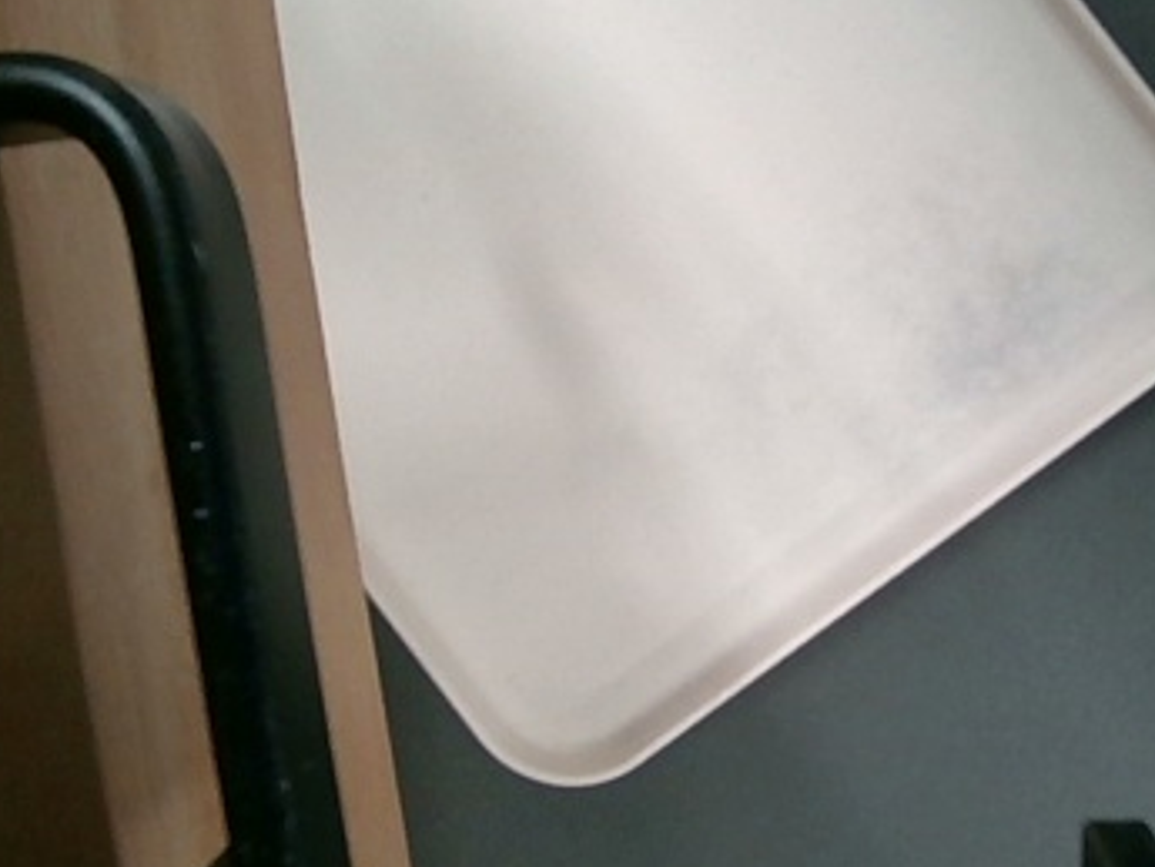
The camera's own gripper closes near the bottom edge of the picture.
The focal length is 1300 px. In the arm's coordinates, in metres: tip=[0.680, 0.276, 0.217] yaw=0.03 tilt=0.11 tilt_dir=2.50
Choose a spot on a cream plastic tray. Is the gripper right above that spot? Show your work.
Cream plastic tray: pixel (748, 215)
Spot straight below the gripper: (809, 536)
Offset right in the picture: about -0.016 m
Offset up in the picture: about 0.095 m
Picture right, in the arm's axes = (cos(yaw), sin(yaw)) = (cos(0.03), sin(0.03)) = (1.000, 0.030)
Picture up, in the arm's axes = (-sin(yaw), cos(yaw)) = (-0.030, 1.000)
Move = offset right * picture right + offset up * picture up = -0.016 * (1.000, 0.030) + 0.095 * (-0.030, 1.000) = (-0.019, 0.095) m
New position = tip + move = (0.680, 0.276) + (-0.019, 0.095) = (0.661, 0.371) m
Distance to move = sqrt((-0.019)^2 + 0.095^2) = 0.097 m
Lined up (within 0.02 m)? 0.097 >= 0.02, so no
